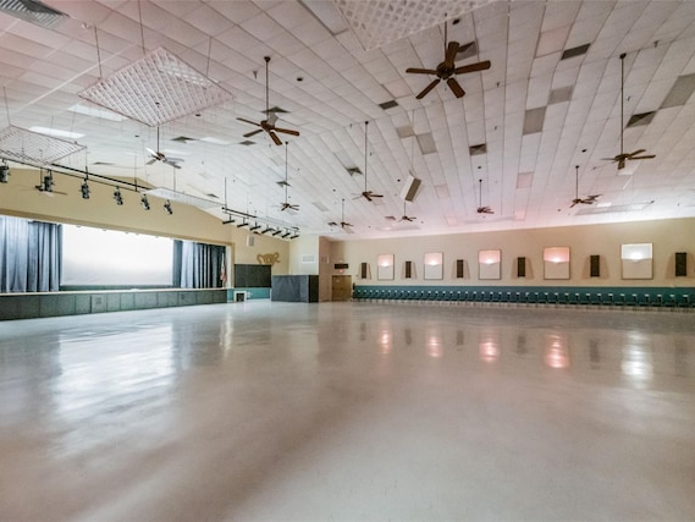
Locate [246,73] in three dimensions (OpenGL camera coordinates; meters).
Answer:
(-1.80, 3.32, -5.84)

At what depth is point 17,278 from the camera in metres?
10.9

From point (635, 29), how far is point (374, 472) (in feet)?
24.0

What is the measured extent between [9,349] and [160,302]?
915cm

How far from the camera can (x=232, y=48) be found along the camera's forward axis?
5.16m

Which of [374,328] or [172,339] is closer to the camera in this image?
[172,339]

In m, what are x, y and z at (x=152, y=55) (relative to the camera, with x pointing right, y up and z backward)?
(-2.35, 2.47, -3.96)

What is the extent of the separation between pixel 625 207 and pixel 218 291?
18.7 m

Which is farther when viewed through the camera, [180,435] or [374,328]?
[374,328]

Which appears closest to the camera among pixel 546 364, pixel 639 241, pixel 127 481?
pixel 127 481

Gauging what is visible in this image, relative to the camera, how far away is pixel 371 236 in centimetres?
1967

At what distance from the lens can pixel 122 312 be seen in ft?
42.6

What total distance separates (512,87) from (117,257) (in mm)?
15125

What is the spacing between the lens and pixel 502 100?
23.5ft

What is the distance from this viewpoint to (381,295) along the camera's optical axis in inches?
763

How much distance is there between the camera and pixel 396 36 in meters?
3.70

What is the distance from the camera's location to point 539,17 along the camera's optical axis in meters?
4.77

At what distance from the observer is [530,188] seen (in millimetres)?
11692

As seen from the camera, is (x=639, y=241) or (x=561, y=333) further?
(x=639, y=241)

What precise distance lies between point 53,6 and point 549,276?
58.7ft

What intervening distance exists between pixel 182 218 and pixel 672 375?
17174 mm

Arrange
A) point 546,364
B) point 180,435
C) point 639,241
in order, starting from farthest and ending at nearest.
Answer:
point 639,241, point 546,364, point 180,435

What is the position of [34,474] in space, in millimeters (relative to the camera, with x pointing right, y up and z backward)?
(-1988, -1361, -2102)
